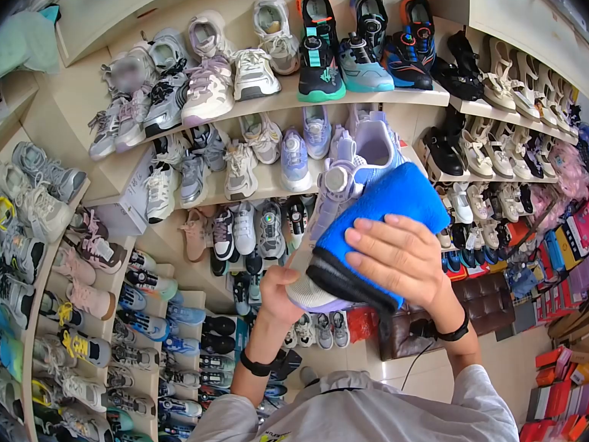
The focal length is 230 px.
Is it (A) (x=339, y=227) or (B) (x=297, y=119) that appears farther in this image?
(B) (x=297, y=119)

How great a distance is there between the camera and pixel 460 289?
118.5 centimetres

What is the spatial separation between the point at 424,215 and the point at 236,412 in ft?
1.345

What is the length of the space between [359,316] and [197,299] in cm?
100.2

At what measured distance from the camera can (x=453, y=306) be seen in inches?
10.64

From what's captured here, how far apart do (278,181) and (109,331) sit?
0.743 m

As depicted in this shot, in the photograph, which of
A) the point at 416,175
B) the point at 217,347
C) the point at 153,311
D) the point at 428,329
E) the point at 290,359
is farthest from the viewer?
the point at 217,347

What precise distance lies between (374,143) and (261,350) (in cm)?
35.9

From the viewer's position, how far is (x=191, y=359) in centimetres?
94.3

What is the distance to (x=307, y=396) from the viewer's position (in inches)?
17.88

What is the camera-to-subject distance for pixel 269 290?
28.2 cm

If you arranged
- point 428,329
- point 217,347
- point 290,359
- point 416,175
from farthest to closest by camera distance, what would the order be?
1. point 217,347
2. point 290,359
3. point 428,329
4. point 416,175

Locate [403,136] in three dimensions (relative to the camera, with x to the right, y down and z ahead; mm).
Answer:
(422, -332, 801)

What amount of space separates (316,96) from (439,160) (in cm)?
53.2

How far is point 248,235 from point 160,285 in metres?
0.411

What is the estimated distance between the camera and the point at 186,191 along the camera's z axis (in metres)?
0.697

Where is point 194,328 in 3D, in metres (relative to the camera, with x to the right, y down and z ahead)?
(-0.516, 0.549, 1.036)

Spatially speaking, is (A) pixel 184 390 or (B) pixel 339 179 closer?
(B) pixel 339 179

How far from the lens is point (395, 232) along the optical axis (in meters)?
0.196

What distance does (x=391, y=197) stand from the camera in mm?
209

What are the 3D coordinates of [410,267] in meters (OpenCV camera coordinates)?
(0.106, 0.041, 0.191)

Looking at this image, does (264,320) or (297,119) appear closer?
(264,320)

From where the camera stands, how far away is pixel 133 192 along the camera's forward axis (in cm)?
64.5
